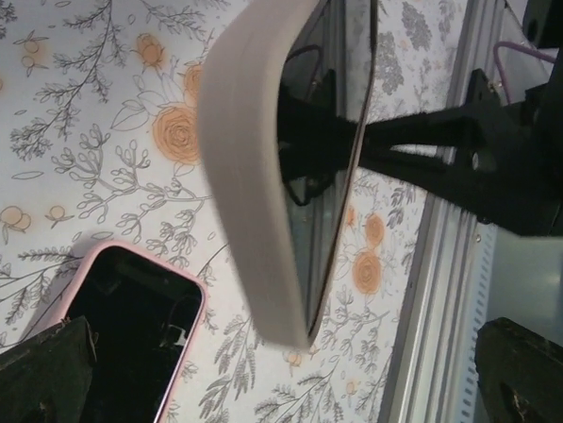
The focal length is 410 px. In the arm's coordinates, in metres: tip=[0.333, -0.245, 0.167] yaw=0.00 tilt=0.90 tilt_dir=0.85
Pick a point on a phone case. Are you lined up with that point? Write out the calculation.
Phone case: at (65, 302)
Going straight down, the gripper lands at: (98, 308)
Error right in the picture ≈ -0.015 m
Error up in the picture ≈ 0.004 m
Picture right, in the arm's axes = (cos(yaw), sin(yaw)) = (cos(0.00), sin(0.00)) = (1.000, 0.000)
Picture up, in the arm's axes = (-sin(yaw), cos(yaw)) = (0.000, 1.000)
Move = error right × picture right + error up × picture up = -0.015 × (1.000, 0.000) + 0.004 × (0.000, 1.000) = (-0.015, 0.004) m
New position = tip + move = (0.333, -0.245) + (-0.015, 0.004) = (0.318, -0.241) m
Distance to move = √((-0.015)² + 0.004²) = 0.016 m
Lined up (within 0.02 m)? 0.016 < 0.02, so yes
